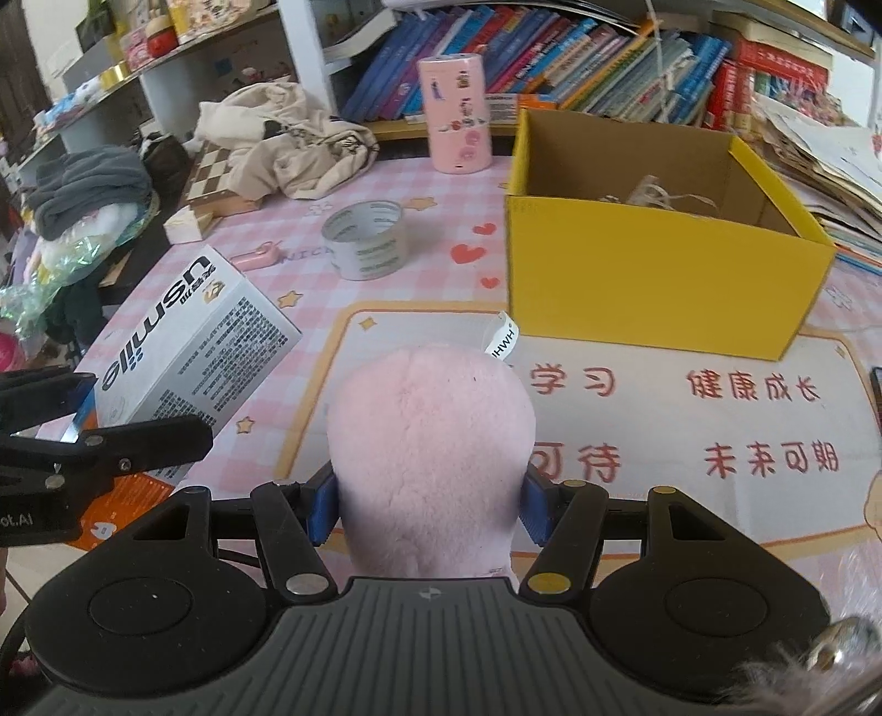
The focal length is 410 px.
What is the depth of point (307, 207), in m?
0.512
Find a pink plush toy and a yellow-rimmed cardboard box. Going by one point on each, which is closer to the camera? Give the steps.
Pink plush toy: pixel (430, 431), depth ~ 11.2 cm
Yellow-rimmed cardboard box: pixel (730, 277), depth ~ 21.3 cm
Compare the depths: 11.2 < 21.3
Closer: pink plush toy
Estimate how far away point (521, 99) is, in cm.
50.3
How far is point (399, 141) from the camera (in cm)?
62.0
